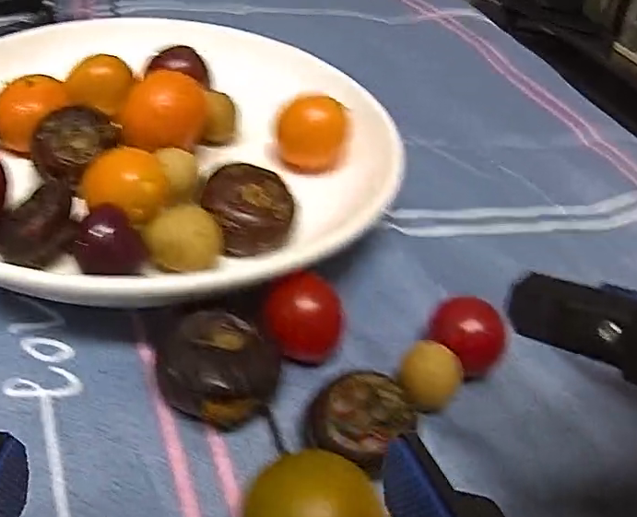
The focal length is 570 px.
> Point 171,77 — depth? No need to be exact.
Point 171,77 sits about 10 inches away.
> Say how far point 102,26 is from point 322,145. No need to be exact.
approx 7 inches
> Can you estimate how far point 108,72 is from point 359,408? No need to be exact.
About 8 inches apart.
> How much is the distance from point 235,122 to point 48,457? No need to be exact.
Just about 8 inches.
> What's the z-distance of point 235,122 from the camera? No need to be exact.
I'd estimate 11 inches.
> Give me the depth of point 108,72. No need to be exact.
Its depth is about 11 inches.
> By how much does the camera's distance to point 322,145 exceed its distance to point 48,457? No need to be exact.
by 5 inches
